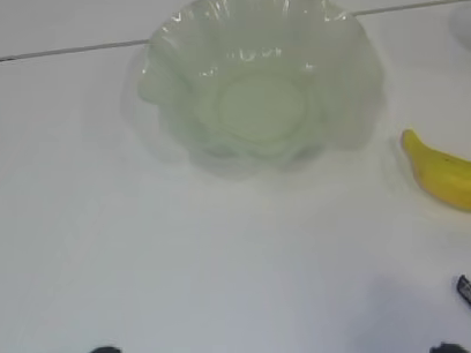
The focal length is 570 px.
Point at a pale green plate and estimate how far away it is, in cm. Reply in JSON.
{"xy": [260, 70], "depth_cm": 58.3}
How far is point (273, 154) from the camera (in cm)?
53.1
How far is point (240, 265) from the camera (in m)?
0.48
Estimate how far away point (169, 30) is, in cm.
53.9
